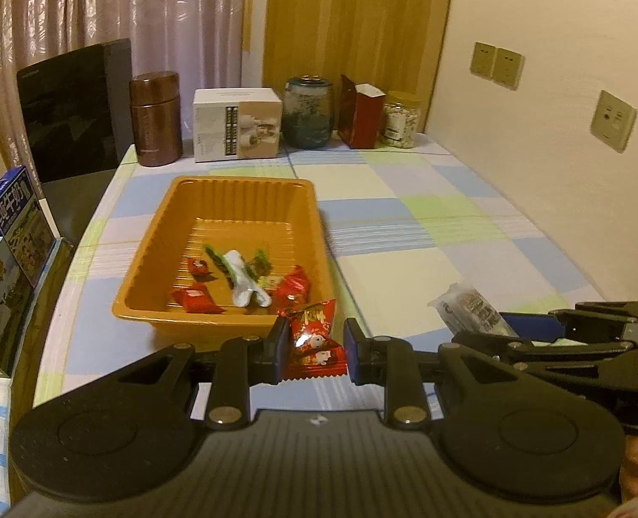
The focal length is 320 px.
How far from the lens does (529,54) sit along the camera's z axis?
18.25 inches

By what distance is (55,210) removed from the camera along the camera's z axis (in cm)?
75.6

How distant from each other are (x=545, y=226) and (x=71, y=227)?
1339mm

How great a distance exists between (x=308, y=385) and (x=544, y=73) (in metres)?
0.717

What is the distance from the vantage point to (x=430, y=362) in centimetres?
9.2

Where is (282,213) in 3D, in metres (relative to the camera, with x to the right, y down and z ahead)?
(-0.057, -0.071, 0.484)

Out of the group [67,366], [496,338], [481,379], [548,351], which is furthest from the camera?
[67,366]

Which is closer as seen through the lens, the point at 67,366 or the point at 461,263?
the point at 67,366

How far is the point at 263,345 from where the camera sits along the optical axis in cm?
10.5

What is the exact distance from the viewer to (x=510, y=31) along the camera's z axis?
0.486 meters

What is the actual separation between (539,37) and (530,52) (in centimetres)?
4.8

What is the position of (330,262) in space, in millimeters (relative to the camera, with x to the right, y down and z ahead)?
(15, 5, 436)

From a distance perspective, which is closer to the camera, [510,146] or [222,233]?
[222,233]

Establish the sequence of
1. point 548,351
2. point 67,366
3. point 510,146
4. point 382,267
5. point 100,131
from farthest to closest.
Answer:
point 100,131, point 510,146, point 382,267, point 67,366, point 548,351

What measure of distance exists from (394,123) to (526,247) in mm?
450

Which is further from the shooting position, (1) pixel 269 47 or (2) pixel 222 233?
(1) pixel 269 47

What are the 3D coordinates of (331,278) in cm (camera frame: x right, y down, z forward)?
(1.7, 2.5, 41.3)

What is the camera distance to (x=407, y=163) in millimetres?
711

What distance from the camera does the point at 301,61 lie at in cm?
67.3

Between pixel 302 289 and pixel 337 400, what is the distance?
0.119 m

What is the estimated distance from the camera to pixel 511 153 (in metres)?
0.603

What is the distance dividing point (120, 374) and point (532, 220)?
0.742 m

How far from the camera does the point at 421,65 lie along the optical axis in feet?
2.469
